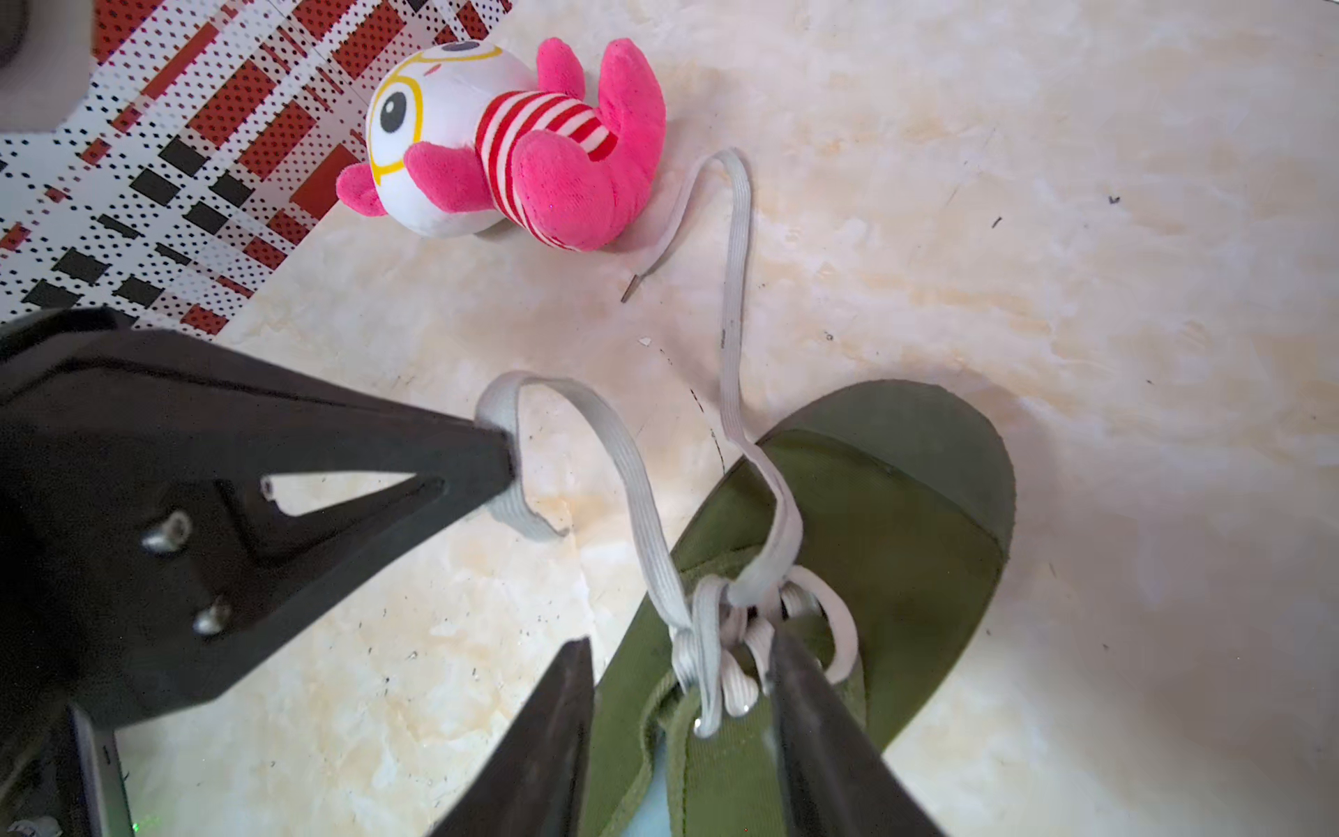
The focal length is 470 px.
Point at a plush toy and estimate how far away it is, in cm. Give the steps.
Location: (490, 144)
Opposite edges: (366, 122), (661, 150)
Apparent span = √((661 − 366)² + (150 − 122)²) = 296 px
Physical span ≈ 17.5 cm
Distance = focal length × physical span / apparent span = 470 × 17.5 / 296 = 27.8 cm
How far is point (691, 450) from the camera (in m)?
0.241
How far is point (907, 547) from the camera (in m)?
0.166
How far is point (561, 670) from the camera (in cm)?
8.3
